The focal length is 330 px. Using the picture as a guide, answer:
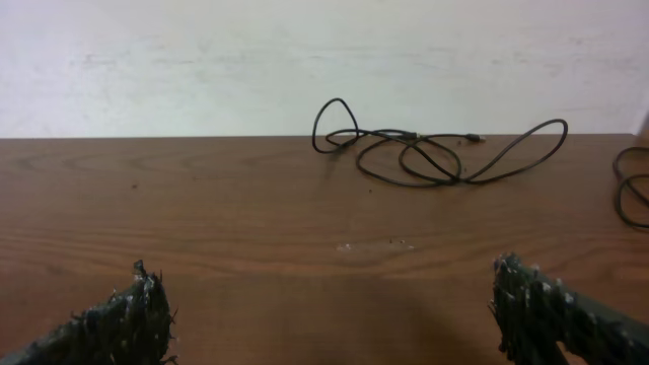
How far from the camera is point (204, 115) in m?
0.603

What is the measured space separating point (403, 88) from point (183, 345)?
48.6cm

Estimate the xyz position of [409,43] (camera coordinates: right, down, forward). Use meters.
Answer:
(0.141, -0.222, 0.526)

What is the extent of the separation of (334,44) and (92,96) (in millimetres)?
450

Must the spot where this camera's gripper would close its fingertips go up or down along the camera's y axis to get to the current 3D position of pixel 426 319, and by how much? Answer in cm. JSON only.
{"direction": "down", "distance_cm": 8.2}

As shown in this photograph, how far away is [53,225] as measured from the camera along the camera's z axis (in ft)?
1.316

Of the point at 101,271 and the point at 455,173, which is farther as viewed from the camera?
the point at 455,173

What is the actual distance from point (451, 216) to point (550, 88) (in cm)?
33.8

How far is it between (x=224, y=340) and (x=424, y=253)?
20.7cm

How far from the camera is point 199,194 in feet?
1.485

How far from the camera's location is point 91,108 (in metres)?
0.610

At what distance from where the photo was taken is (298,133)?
2.005ft

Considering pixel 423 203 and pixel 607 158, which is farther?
pixel 607 158

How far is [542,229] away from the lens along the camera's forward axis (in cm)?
36.8

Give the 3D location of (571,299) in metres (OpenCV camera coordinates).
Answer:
(0.055, 0.026, 0.071)

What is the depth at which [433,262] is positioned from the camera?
0.330m

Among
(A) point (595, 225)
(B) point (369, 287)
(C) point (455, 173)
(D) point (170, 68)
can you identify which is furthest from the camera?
(D) point (170, 68)

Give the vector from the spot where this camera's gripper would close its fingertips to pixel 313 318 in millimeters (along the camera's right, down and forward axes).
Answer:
(-6, 82, 184)

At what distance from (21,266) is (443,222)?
46.1 centimetres

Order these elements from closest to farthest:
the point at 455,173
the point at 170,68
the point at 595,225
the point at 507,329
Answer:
the point at 507,329 → the point at 595,225 → the point at 455,173 → the point at 170,68

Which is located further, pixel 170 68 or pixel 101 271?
pixel 170 68

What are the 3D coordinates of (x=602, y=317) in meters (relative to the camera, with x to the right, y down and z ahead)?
(0.055, 0.027, 0.064)

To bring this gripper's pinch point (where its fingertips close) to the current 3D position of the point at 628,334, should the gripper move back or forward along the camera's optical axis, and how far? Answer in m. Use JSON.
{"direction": "back", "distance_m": 0.036}

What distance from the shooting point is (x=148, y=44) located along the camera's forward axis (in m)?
0.548

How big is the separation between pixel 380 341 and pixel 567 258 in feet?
0.716

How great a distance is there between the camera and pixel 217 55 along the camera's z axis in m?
0.551

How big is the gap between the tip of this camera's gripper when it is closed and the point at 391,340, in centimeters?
19.8
